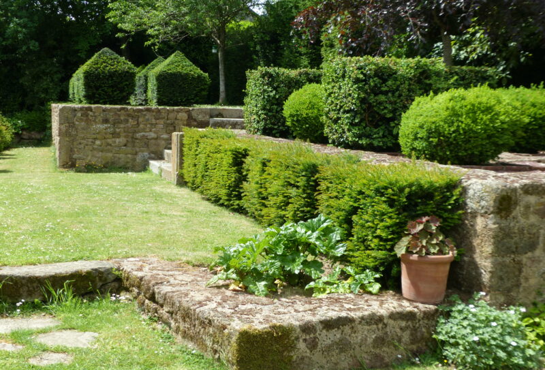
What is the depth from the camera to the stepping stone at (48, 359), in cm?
304.9
